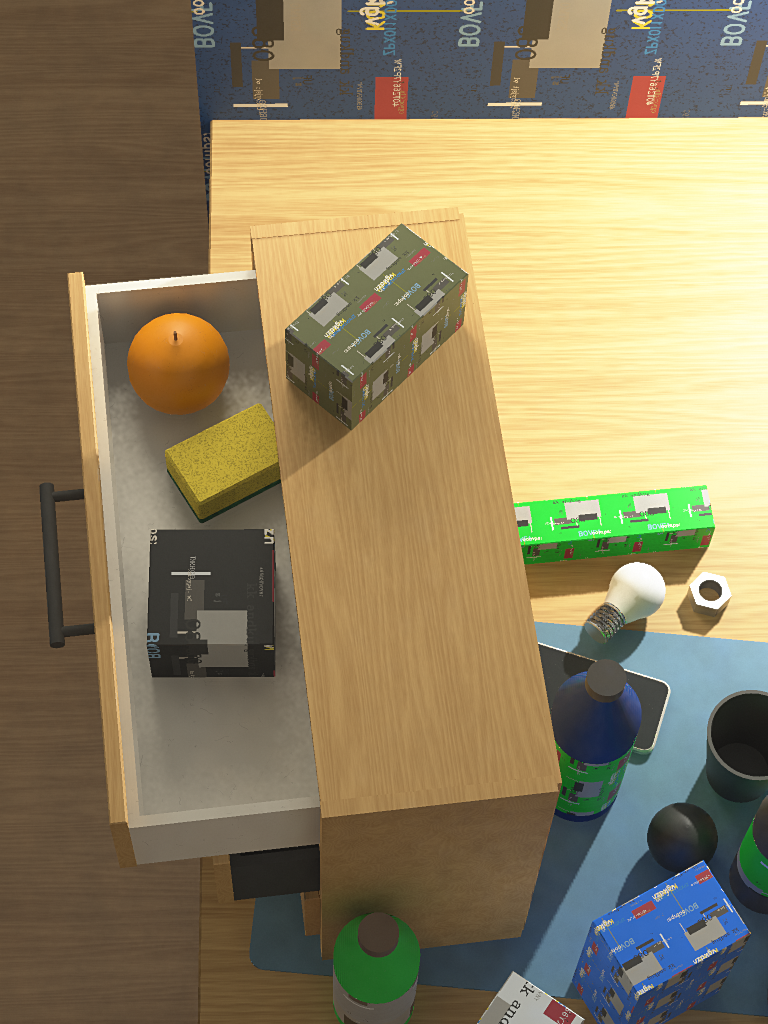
Q: Length of the straight line joining the bottle at (593, 738) and the box at (375, 326) in m? Leave out the unit.
A: 0.37
Q: Length of the straight line joining the sponge at (226, 463) and the bulb at (627, 600) in m? Leave out the unit.
A: 0.40
Q: Length of the straight line joining point (601, 747) and point (396, 735) in m? Leave out the unit.
A: 0.25
Q: Length of the straight line joining point (689, 838) and point (372, 917) in m? Leave out the unit.
A: 0.31
Q: Length of the straight line joining point (705, 604) and point (558, 551) in m? Leave out the unit.
A: 0.13
Q: what is distance of point (705, 604) to the camera
(in m) Leave out the unit.
A: 1.97
Q: How far away from the viewer does the bulb at (627, 600) sit in m? Leave out the unit.
A: 1.94
Q: How far does the camera sit from point (396, 735) in m? Leave out the unit.
A: 1.57
